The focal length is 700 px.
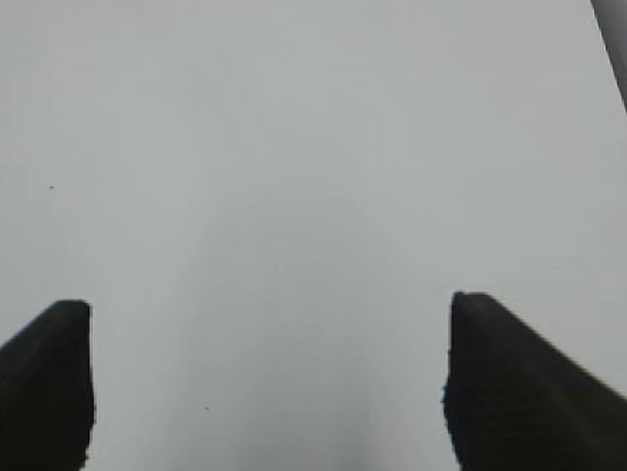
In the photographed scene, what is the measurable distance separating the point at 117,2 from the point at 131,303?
234mm

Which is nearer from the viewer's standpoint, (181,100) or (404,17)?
(181,100)

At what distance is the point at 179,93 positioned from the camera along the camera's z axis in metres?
0.44

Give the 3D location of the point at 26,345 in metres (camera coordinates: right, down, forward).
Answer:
(-0.040, 0.015, 0.098)

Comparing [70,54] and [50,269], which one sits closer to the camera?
[50,269]

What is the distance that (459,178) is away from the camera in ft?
1.44

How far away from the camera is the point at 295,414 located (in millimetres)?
339

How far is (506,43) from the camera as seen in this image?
51.7cm

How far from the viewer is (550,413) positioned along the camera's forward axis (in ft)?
0.28

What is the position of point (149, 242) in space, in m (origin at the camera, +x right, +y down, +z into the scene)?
(-0.089, 0.004, 0.376)

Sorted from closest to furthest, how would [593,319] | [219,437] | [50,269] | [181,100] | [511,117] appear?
[219,437] < [50,269] < [593,319] < [181,100] < [511,117]

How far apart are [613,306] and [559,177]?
0.299 ft

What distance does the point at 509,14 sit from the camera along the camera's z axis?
1.762 ft

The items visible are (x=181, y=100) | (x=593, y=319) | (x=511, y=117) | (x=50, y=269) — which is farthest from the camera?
(x=511, y=117)

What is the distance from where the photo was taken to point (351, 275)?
15.21 inches

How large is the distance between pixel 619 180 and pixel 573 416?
0.41 m

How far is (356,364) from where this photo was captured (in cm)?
35.8

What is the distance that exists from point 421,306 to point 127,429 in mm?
164

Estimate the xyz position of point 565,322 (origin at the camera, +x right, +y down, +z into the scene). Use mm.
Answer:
(137, 47, 393)

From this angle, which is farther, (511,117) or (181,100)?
(511,117)

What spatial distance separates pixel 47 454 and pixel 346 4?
1.525 ft

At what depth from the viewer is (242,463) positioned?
0.32 m

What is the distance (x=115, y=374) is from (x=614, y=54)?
49.0 centimetres
